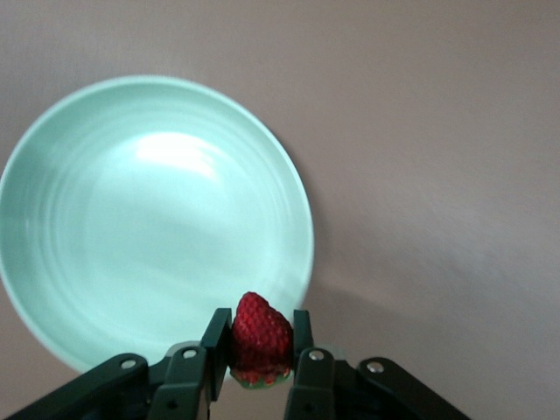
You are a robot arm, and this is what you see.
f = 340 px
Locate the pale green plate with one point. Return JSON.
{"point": [150, 220]}
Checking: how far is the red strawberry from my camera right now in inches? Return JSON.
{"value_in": 5.3}
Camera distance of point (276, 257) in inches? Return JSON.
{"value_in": 8.9}
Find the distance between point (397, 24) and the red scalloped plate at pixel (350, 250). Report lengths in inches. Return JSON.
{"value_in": null}
